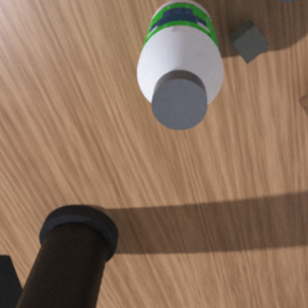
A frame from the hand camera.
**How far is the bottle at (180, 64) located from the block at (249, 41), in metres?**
0.114 metres

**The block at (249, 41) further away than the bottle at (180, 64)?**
Yes

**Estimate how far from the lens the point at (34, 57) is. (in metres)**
0.334 metres

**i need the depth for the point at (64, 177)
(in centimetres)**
40.6 centimetres

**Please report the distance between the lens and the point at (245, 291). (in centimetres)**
49.6 centimetres

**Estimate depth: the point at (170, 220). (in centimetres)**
43.2 centimetres

